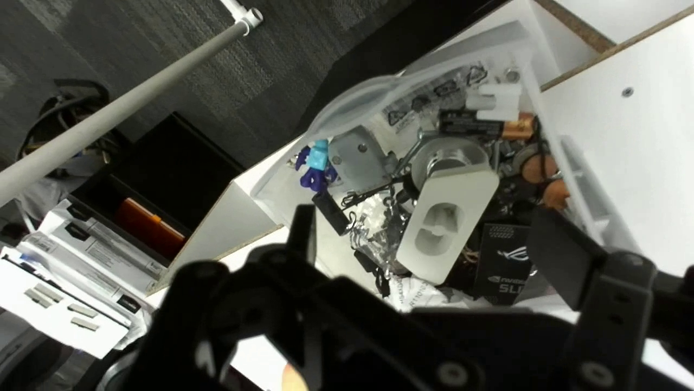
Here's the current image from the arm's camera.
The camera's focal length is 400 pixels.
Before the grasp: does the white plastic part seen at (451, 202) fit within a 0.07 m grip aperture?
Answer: yep
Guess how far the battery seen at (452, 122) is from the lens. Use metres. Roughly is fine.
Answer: 0.21
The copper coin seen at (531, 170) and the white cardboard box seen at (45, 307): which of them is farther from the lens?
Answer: white cardboard box
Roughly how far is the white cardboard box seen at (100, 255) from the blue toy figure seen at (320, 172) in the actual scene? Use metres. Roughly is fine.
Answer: 0.86
